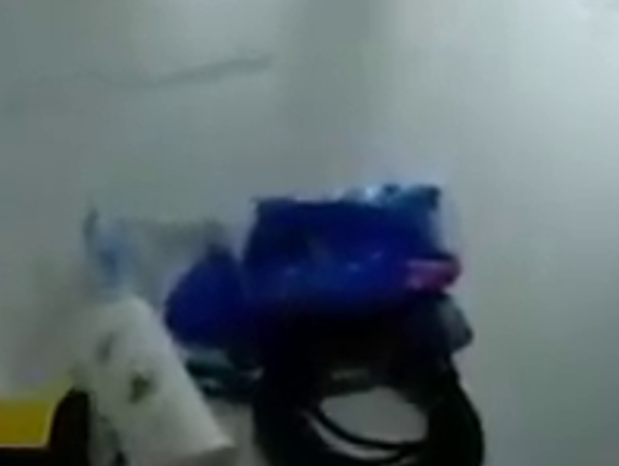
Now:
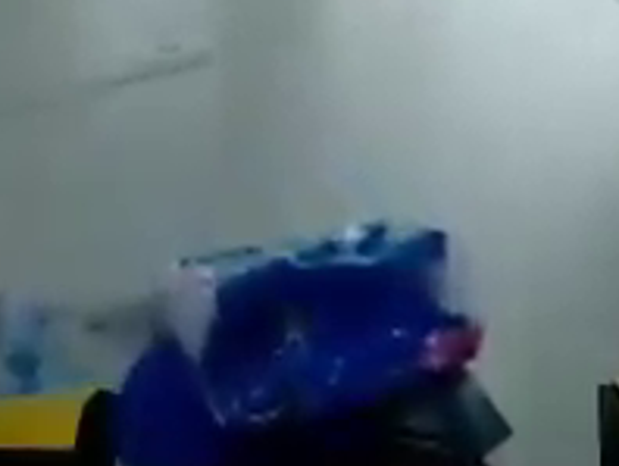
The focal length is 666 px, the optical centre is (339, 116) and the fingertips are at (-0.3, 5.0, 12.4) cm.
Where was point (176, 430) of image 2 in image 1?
[217, 312]
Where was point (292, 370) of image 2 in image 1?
[307, 279]
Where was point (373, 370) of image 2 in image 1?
[369, 284]
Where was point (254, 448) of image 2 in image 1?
[270, 330]
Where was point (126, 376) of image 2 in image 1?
[184, 276]
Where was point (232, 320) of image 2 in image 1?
[267, 235]
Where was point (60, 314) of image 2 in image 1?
[139, 228]
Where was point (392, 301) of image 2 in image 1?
[393, 237]
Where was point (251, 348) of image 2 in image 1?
[279, 261]
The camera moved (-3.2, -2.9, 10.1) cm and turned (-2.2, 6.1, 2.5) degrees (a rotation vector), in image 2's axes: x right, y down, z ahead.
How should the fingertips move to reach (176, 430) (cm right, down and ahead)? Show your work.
In image 1: (217, 312)
Lens distortion: too large to triangulate
Estimated depth ≈ 23.9 cm
Right of the camera ≈ -6.5 cm
Down from the camera ≈ 12.5 cm
Offset = (right, down, depth) − fingertips = (-6.5, 12.5, 23.9) − (-0.3, 5.0, 12.4) = (-6.2, 7.5, 11.5) cm
Is that point where the fingertips would close? no
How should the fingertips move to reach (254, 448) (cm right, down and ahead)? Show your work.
In image 1: (270, 330)
Lens distortion: too large to triangulate
Estimated depth ≈ 23.6 cm
Right of the camera ≈ -3.3 cm
Down from the camera ≈ 13.0 cm
Offset = (right, down, depth) − fingertips = (-3.3, 13.0, 23.6) − (-0.3, 5.0, 12.4) = (-3.0, 8.0, 11.2) cm
Is that point where the fingertips would close? no
